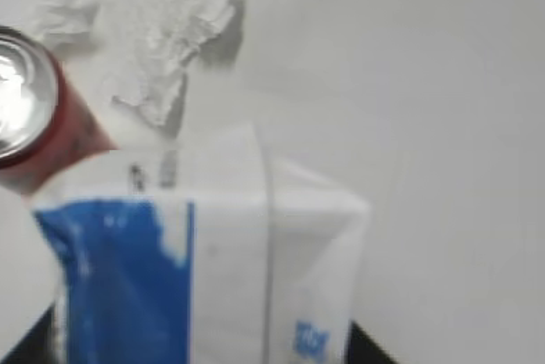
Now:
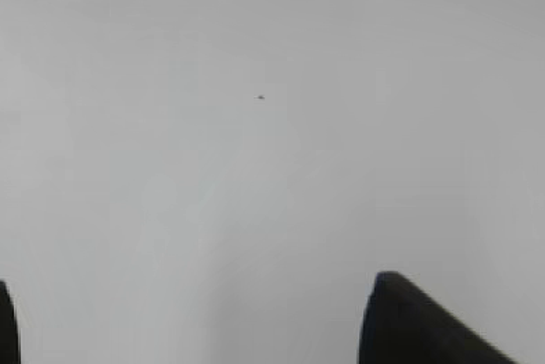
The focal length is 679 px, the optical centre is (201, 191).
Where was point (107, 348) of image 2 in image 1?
out of view
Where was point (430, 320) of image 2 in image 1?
on the gripper
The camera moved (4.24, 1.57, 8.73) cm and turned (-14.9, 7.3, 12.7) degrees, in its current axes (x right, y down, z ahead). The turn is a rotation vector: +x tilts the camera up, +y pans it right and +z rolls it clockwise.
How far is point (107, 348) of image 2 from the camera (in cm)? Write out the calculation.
Same point in image 1: out of view, so can't triangulate
Depth ≈ 29.1 cm
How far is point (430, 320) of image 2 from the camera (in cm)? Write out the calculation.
Same point in image 1: it moves with the camera, so can't triangulate
Depth ≈ 10.0 cm
